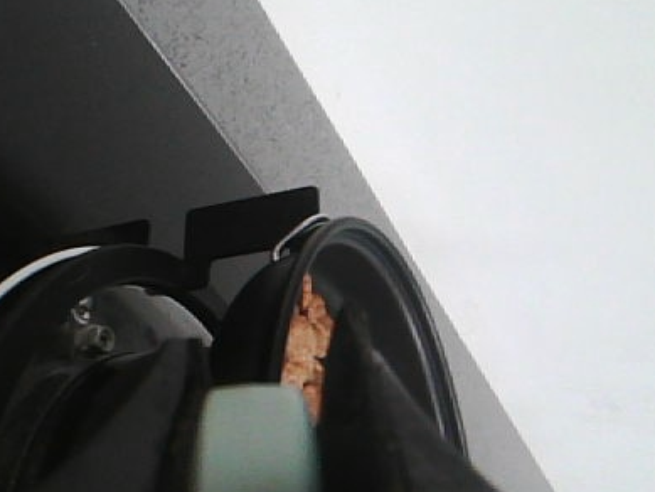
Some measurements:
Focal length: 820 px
Measure the straight-line distance from the spot at pixel <130, 440> to the spot at pixel <202, 267>.
[a] 346 mm
[b] 190 mm
[b] 190 mm
What's the depth to the spot at pixel <130, 440>?
[a] 88 mm
[b] 12 mm
[c] 45 mm
[d] 23 mm
[a] 88 mm
How long would a straight line from the spot at pixel <487, 288> to the spot at pixel <93, 422> be?
[a] 220 mm
[b] 953 mm
[c] 458 mm
[c] 458 mm
How far from the camera would you say the spot at pixel <74, 373> is?
[a] 219 mm
[b] 377 mm
[a] 219 mm
Along the viewing direction, how far away is the spot at pixel <93, 422>?
[a] 362 mm
[b] 115 mm
[c] 204 mm
[d] 65 mm
[c] 204 mm
how far away is the spot at pixel <485, 56> from the spot at pixel <563, 117>
[a] 124 mm
[b] 63 mm
[c] 32 mm
[b] 63 mm
What's the distance to the spot at pixel <202, 267> from the camera position?
[a] 139 mm
[b] 35 mm
[c] 70 mm
[d] 276 mm
[d] 276 mm
